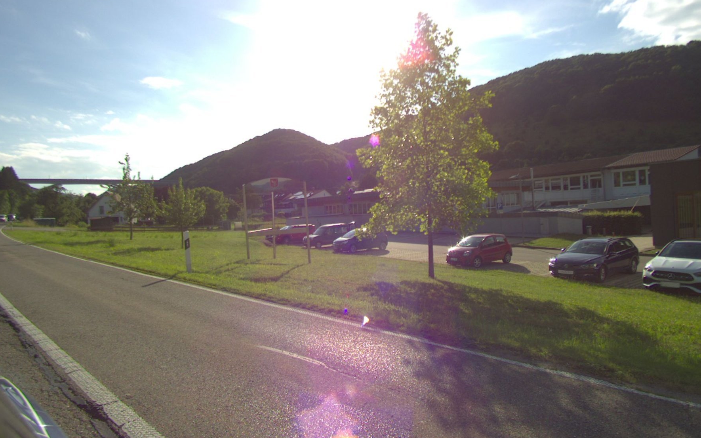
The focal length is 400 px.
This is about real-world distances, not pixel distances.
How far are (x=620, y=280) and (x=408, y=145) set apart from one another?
394 inches

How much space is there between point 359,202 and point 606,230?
26.8 m

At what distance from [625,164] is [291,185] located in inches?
1581

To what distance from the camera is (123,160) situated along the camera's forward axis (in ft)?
111

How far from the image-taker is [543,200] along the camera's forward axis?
49586 mm

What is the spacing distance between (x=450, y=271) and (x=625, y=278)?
21.7 feet

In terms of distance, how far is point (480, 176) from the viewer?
11.8 metres

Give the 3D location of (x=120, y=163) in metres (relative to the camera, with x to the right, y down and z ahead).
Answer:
(-19.49, -4.56, 33.08)

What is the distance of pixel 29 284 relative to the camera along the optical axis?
879cm

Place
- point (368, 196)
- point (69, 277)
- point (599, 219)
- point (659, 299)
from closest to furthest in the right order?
point (69, 277)
point (659, 299)
point (599, 219)
point (368, 196)

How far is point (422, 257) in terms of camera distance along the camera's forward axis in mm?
24044

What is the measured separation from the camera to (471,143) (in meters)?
12.7

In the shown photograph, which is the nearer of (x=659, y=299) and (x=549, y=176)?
(x=659, y=299)

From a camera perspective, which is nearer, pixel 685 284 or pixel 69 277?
pixel 69 277

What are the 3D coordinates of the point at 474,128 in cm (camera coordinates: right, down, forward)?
(316, -224, 1011)

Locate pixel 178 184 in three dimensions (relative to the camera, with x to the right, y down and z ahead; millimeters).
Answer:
(-11254, -2173, 25719)

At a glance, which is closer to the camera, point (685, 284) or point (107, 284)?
point (107, 284)

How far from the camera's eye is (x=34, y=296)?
7.43 metres

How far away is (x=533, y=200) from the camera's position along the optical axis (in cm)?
4392

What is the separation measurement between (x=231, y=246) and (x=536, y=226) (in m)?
25.4

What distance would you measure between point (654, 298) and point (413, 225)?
6.71 metres

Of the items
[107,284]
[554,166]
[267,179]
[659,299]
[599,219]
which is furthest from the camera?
[554,166]

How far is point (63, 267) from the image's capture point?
11.8 m
